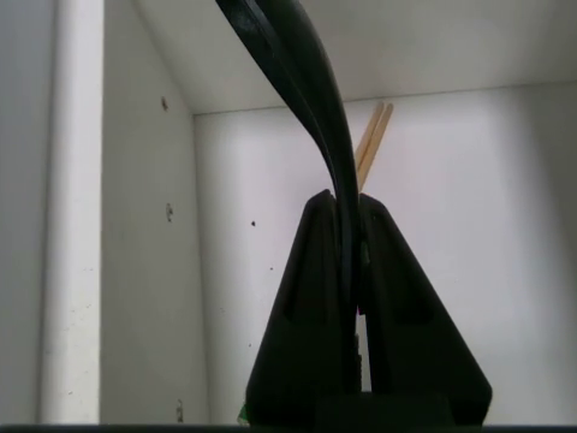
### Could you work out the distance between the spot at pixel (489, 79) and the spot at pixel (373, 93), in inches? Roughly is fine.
3 in

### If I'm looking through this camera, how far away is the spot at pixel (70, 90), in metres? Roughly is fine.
0.15 m

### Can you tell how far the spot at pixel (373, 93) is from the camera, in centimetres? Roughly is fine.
26 cm

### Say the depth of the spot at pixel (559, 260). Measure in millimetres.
217 mm

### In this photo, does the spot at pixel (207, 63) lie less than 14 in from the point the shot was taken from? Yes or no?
yes

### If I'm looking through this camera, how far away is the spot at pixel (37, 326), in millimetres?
130 mm

